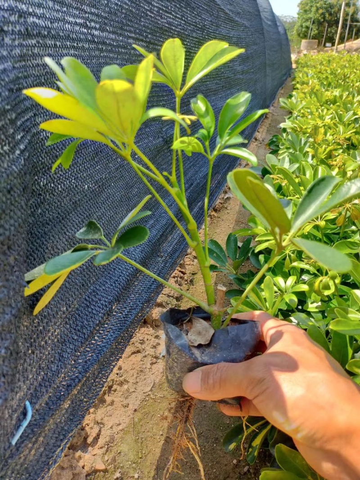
(1) Check the length of the green stalk at pixel (190, 226). Give it in meters.
Solution: Around 0.148 m, longest side.
